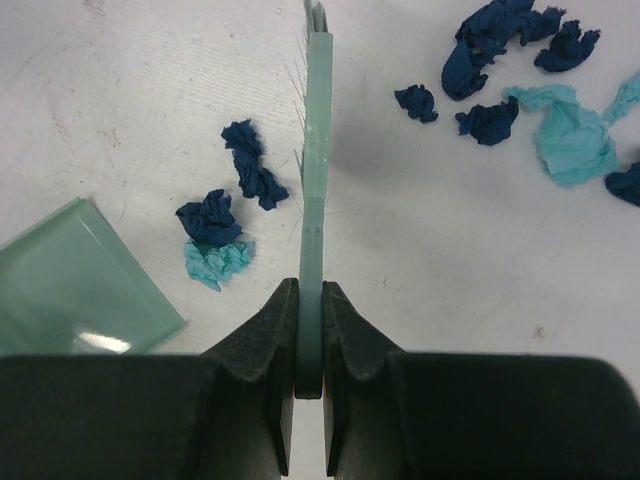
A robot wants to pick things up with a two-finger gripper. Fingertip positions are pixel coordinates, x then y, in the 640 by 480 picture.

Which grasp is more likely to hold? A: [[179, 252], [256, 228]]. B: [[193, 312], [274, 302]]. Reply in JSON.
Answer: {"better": "A", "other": "misses"}

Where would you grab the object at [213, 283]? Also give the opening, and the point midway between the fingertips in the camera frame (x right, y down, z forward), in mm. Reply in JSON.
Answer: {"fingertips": [[177, 250], [259, 231]], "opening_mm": 73, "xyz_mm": [-83, 2, 327]}

